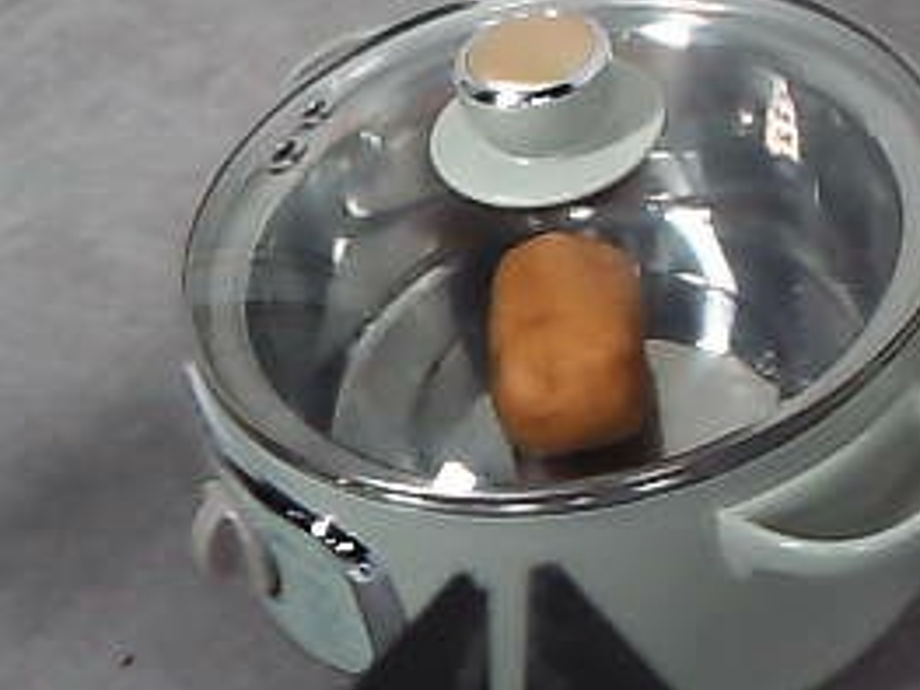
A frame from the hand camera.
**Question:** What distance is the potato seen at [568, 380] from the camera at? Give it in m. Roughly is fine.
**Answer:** 0.49 m

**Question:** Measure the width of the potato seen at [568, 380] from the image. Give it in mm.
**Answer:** 50 mm

